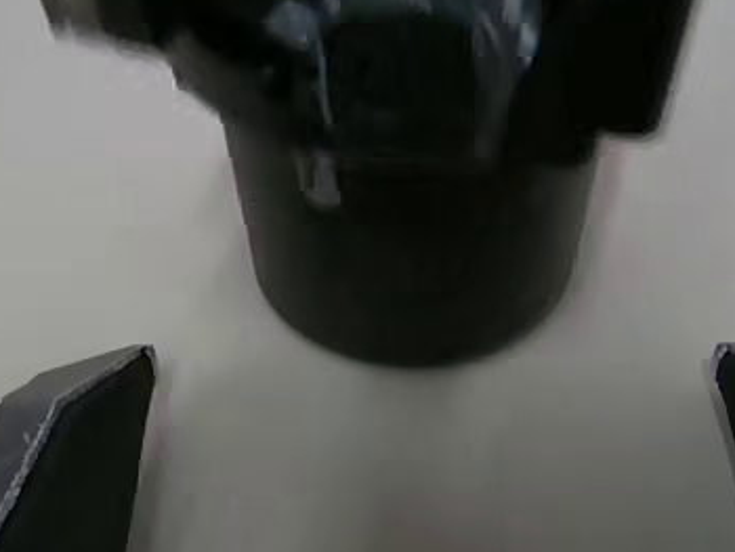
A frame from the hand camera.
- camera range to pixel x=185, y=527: 9.5 centimetres
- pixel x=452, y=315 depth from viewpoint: 10.5 centimetres
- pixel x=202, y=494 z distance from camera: 9.8 centimetres
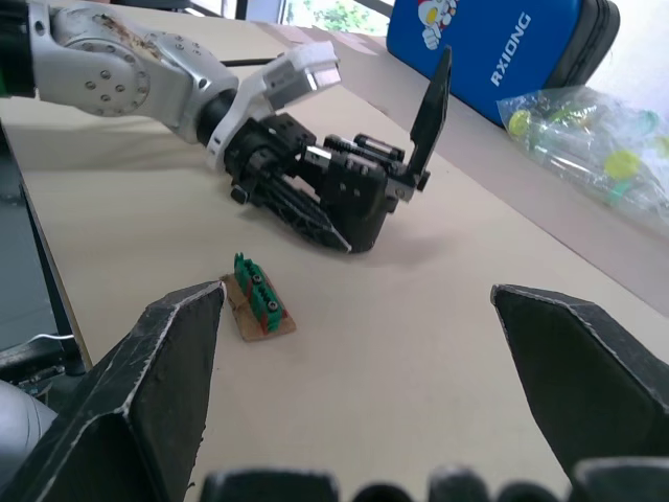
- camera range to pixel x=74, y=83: 24.9 centimetres
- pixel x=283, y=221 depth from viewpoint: 29.1 centimetres
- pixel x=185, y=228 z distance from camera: 26.5 centimetres
